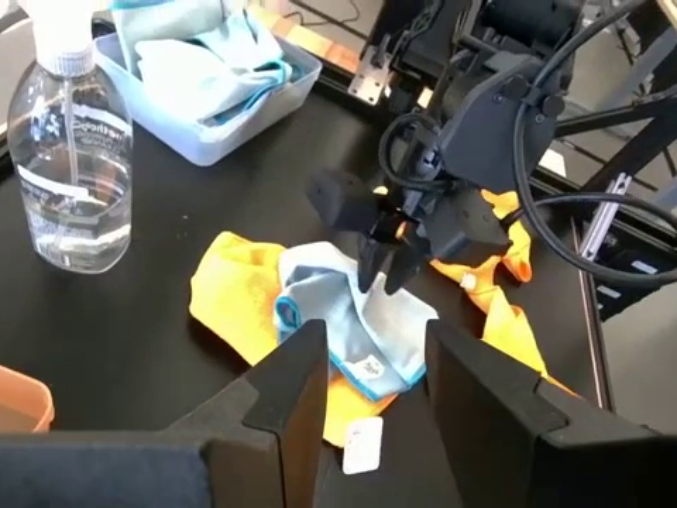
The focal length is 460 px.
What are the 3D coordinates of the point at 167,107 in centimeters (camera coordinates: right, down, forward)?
(-19.4, -16.5, 51.5)

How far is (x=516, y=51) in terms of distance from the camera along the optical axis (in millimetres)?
297

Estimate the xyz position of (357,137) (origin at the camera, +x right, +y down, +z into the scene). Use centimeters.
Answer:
(2.9, -17.9, 70.7)

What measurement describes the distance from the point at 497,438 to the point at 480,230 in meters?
0.27

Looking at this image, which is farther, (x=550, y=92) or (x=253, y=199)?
(x=253, y=199)

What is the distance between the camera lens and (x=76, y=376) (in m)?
0.37

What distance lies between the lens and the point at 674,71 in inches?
117.37

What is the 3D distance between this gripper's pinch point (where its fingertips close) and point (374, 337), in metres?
0.33

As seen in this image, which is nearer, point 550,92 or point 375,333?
point 550,92

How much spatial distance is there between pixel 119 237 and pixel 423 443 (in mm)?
350

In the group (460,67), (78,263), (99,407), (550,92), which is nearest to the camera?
(550,92)

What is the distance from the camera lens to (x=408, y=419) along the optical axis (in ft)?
1.49

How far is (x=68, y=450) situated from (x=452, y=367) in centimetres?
6.8

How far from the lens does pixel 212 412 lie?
2.44 inches

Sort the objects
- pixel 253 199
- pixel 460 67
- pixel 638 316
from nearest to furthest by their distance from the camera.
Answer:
pixel 460 67, pixel 253 199, pixel 638 316

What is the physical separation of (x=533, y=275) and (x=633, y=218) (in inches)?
13.24

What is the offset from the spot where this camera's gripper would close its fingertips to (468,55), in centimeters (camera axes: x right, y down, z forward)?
(7.5, -14.9, 18.8)

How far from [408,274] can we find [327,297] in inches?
3.13

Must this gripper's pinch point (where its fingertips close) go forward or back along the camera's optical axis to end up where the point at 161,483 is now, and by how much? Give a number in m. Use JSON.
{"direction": "back", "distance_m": 0.074}

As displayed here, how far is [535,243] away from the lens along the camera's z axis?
2.310ft

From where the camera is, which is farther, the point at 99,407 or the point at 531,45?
the point at 99,407

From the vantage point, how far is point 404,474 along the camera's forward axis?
420mm

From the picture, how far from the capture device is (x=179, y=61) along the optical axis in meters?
0.53

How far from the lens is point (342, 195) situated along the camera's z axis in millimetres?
333

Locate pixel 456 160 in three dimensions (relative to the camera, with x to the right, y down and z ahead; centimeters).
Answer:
(7.0, -5.6, 27.4)

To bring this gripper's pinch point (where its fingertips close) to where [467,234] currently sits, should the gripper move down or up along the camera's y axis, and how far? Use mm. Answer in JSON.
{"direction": "up", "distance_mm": 33}

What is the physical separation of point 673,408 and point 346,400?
7.112ft
